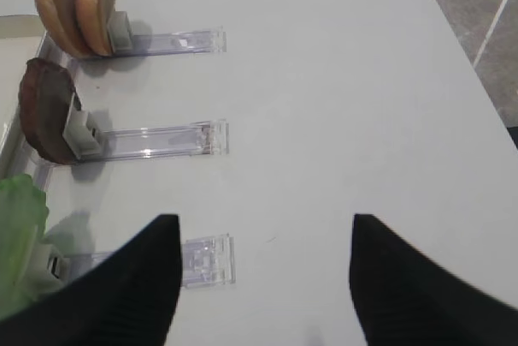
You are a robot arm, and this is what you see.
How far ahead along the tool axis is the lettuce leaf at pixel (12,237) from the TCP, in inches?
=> 4.3
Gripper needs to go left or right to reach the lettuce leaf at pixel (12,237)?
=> left
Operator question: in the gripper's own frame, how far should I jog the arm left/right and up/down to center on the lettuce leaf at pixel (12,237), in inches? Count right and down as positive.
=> [-5.9, 2.7]
